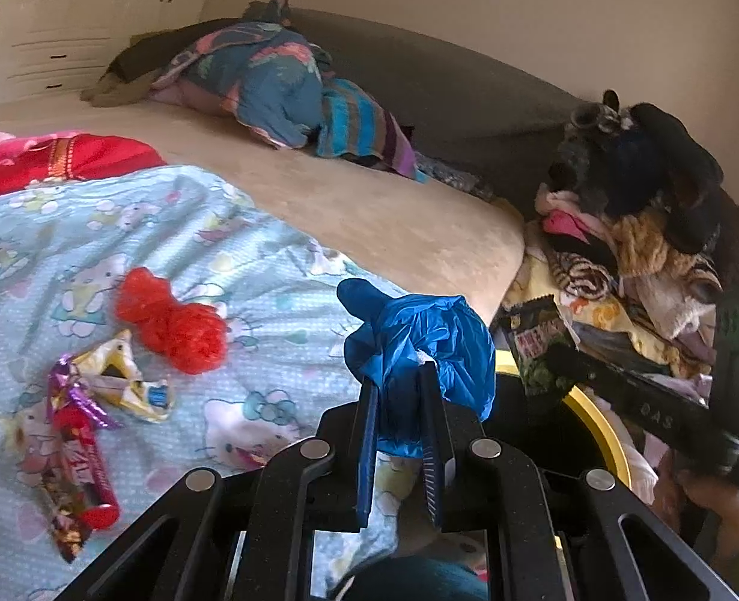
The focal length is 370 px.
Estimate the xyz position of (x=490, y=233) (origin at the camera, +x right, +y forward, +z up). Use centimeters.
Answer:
(33.5, 97.9, 18.6)

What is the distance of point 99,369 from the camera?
0.245 m

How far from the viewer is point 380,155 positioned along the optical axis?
44.95 inches

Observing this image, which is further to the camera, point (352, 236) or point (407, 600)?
point (352, 236)

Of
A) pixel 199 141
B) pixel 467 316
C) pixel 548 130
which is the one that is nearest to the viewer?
pixel 467 316

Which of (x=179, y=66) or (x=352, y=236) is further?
(x=179, y=66)

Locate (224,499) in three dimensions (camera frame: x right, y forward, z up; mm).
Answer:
(-32, 67, -43)

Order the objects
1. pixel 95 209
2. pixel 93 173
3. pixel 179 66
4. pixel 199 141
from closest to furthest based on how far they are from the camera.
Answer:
1. pixel 95 209
2. pixel 93 173
3. pixel 199 141
4. pixel 179 66

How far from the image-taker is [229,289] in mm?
405

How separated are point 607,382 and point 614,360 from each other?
100.3cm

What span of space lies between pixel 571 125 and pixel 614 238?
50.0 cm

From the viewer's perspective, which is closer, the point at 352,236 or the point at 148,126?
the point at 352,236

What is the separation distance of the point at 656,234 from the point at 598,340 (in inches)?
14.48

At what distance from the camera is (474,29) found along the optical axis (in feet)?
4.727

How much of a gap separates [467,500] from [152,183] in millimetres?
642

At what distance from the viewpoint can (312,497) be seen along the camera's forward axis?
7.0cm

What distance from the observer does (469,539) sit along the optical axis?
0.305 m

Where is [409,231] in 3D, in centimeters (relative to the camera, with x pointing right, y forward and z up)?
(8.7, 79.6, 15.0)

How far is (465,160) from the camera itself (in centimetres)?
149.3

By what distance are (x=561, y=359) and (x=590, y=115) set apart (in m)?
1.139

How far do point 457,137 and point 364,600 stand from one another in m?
1.622

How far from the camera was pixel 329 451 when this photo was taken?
0.256 ft

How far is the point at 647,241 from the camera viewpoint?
802mm
